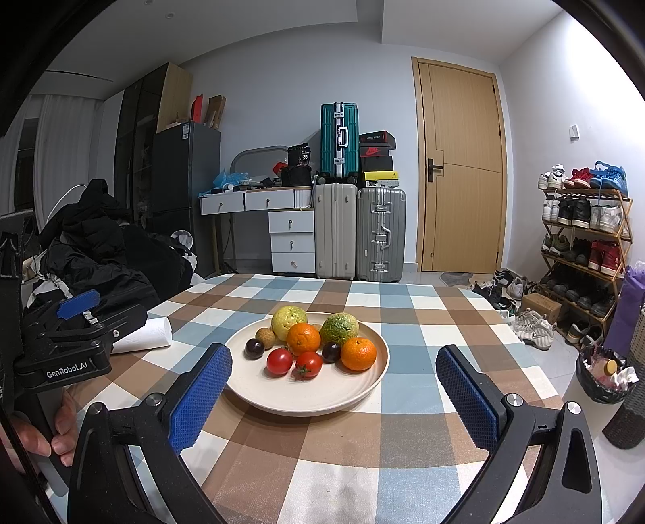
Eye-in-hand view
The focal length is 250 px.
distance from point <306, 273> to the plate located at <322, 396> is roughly 1.73 meters
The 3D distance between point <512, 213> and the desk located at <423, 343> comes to 2.47 meters.
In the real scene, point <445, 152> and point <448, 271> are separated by 1.17 meters, point to point.
